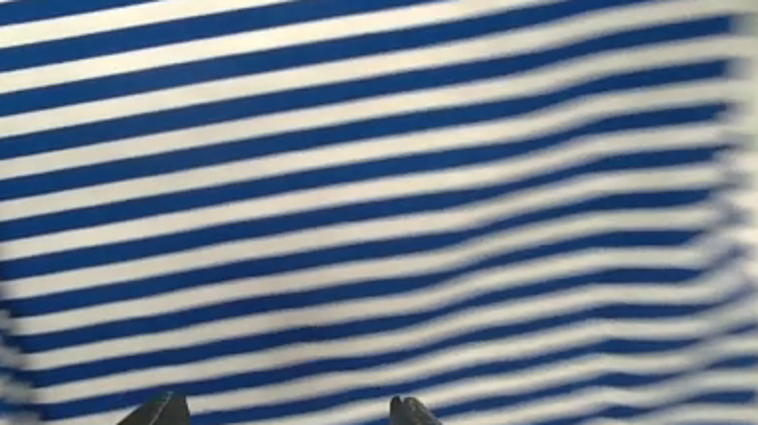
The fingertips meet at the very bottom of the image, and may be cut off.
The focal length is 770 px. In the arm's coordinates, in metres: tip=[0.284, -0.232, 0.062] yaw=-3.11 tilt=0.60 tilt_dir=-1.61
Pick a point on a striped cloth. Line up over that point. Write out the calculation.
Striped cloth: at (291, 113)
Where the gripper would land: (285, 331)
Offset right in the image: about 0.003 m
Offset up in the image: about 0.055 m
Image right, in the arm's axes = (cos(yaw), sin(yaw)) = (cos(-3.11), sin(-3.11)) = (-1.000, -0.032)
Image up, in the arm's axes = (-sin(yaw), cos(yaw)) = (0.032, -1.000)
Move = offset right * image right + offset up * image up = 0.003 * (-1.000, -0.032) + 0.055 * (0.032, -1.000) = (-0.001, -0.055) m
Goal = tip + move = (0.284, -0.232) + (-0.001, -0.055) = (0.283, -0.287) m
Length of the move = sqrt((-0.001)^2 + (-0.055)^2) = 0.055 m
Lined up to begin with (within 0.02 m)? 0.055 >= 0.02, so no
